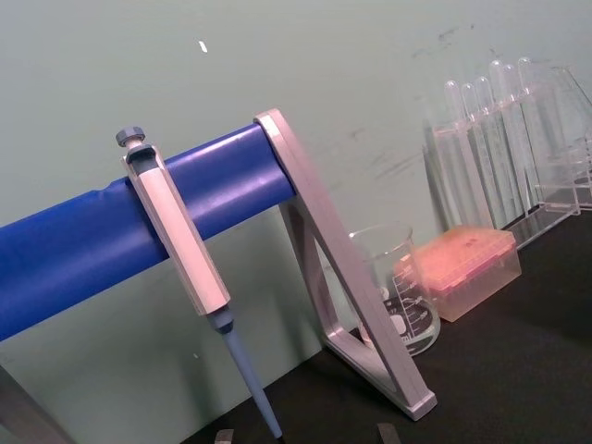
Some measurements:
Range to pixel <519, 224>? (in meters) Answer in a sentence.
The camera is separated from pixel <519, 224> by 0.501 m.
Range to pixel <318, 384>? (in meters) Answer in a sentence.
The camera is separated from pixel <318, 384> by 0.420 m.
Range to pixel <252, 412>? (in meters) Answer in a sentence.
The camera is separated from pixel <252, 412> by 0.431 m.
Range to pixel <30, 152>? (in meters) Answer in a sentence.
The camera is separated from pixel <30, 152> by 0.333 m.
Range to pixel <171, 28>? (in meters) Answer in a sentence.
The camera is separated from pixel <171, 28> by 0.349 m.
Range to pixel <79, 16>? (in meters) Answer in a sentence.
The camera is separated from pixel <79, 16> by 0.323 m.
